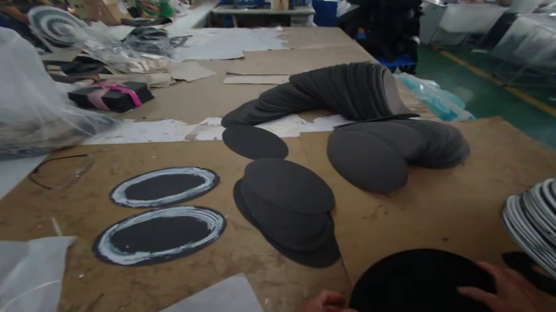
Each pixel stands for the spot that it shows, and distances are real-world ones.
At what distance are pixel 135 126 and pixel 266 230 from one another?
62.4cm

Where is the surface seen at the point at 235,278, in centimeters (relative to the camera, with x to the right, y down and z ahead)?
(-7.2, 28.5, 37.6)

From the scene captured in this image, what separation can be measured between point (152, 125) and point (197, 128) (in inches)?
5.93

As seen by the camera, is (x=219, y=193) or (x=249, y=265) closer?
(x=249, y=265)

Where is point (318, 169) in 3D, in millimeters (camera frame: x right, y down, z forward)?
(108, 46, 546)

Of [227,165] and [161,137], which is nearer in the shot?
[227,165]

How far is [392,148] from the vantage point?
0.454 metres

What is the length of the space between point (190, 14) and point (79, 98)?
71.73 inches

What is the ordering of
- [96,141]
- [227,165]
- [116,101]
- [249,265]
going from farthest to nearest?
[116,101], [96,141], [227,165], [249,265]

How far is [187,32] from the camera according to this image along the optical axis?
151.2 centimetres

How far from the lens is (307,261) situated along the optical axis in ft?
1.257

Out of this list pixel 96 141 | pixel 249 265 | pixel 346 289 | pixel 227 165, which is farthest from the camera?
pixel 96 141

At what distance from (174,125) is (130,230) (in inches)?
17.52

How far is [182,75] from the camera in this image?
1028mm

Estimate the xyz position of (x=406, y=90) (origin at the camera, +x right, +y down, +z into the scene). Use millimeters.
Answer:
(532, -357, 846)

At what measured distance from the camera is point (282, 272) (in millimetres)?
375

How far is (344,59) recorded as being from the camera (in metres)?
1.161

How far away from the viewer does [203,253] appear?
41.2cm

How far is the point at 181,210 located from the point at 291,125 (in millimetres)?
443

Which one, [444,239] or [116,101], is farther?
[116,101]

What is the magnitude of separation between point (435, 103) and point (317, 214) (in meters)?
1.754

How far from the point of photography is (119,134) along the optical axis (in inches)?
27.81

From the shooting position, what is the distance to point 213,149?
2.108 ft
